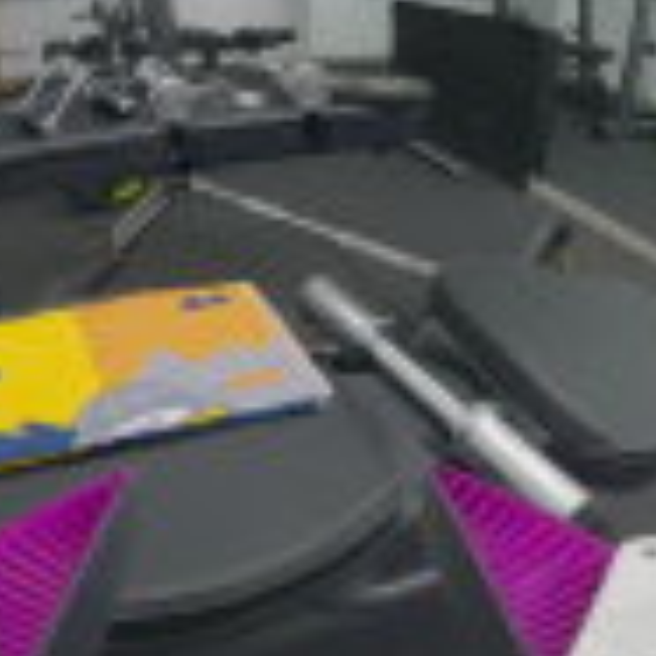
Find the depth of the spot at pixel (144, 588). Use millimetres.
Answer: 347
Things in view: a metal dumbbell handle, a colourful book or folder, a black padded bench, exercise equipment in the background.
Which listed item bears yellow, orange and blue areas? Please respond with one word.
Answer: Book
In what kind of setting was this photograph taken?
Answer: A gym
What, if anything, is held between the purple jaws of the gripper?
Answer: The gripper is not holding anything.
